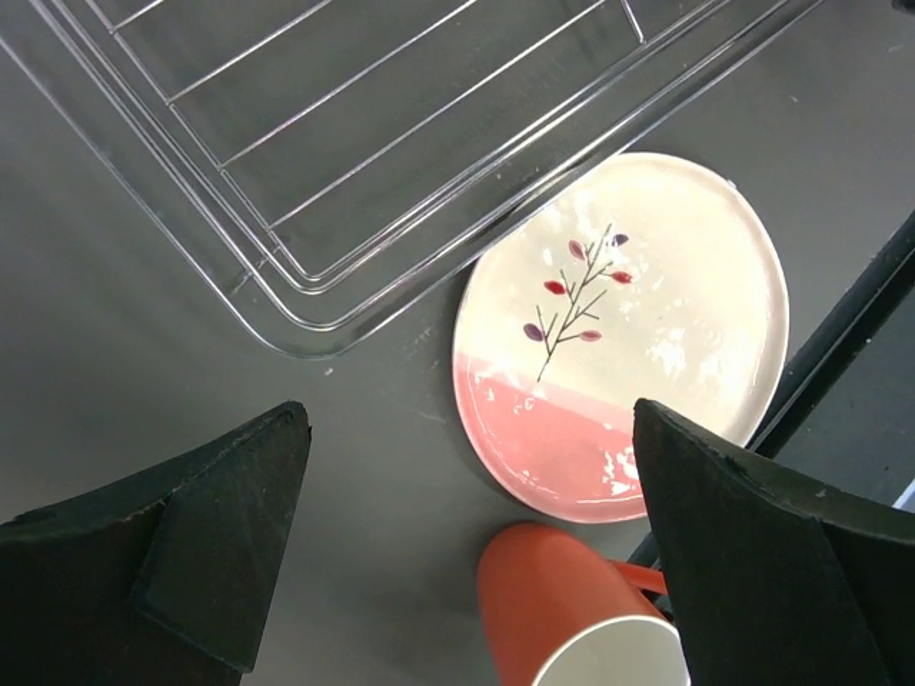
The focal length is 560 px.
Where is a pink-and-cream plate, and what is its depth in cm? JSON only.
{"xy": [622, 329], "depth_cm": 31.4}
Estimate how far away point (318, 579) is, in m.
0.301
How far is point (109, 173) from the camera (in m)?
0.236
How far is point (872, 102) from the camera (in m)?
0.338
